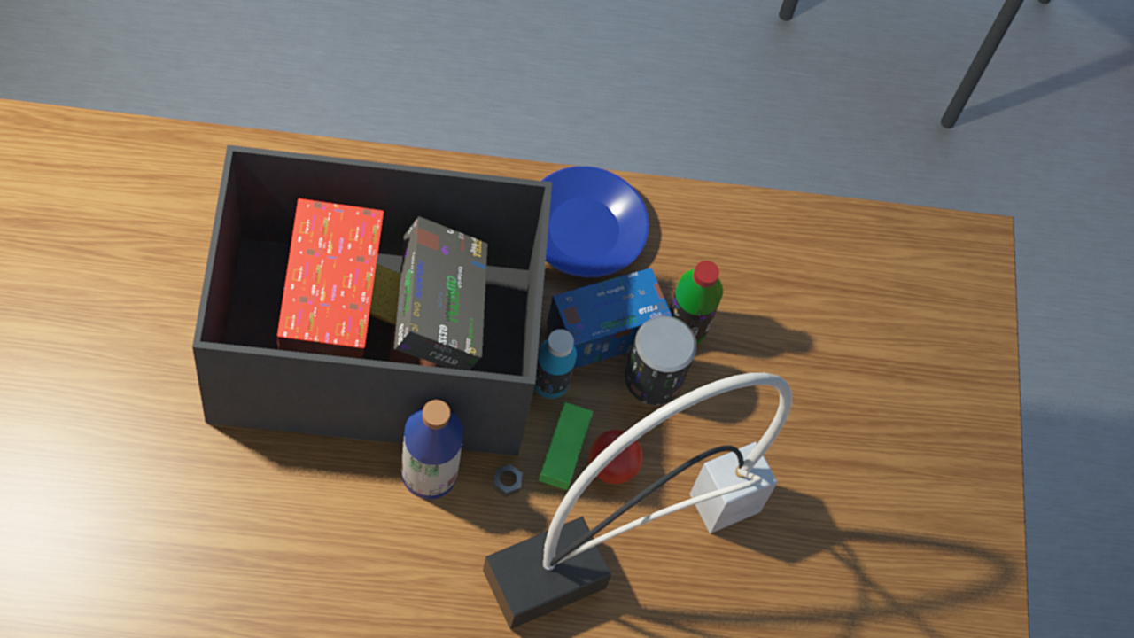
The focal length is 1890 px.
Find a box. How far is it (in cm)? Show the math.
Position in the image: (607, 315)
Endpoints: (567, 331), (665, 302)
Size in the image = sqrt((665 - 567)**2 + (331 - 302)**2) = 102 px
Actual size ~ 12.8 cm
Depth = focal length * actual size / size in the image = 1890 * 12.8 / 102 = 237.2 cm
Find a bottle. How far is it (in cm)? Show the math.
Position in the image: (697, 298)
Endpoints: (675, 291), (717, 308)
Size in the image = sqrt((717 - 675)**2 + (308 - 291)**2) = 45 px
Actual size ~ 5.5 cm
Depth = focal length * actual size / size in the image = 1890 * 5.5 / 45 = 231.0 cm
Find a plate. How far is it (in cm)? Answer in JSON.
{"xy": [594, 221], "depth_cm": 244.6}
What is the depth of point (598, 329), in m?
2.30
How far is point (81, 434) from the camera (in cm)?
225.1
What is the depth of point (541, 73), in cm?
358.3
